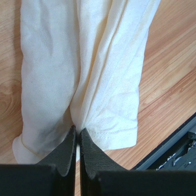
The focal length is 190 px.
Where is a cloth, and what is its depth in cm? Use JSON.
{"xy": [83, 74], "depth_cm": 13.3}
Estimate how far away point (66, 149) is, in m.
0.098
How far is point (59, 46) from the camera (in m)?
0.126
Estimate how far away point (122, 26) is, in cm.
13.1
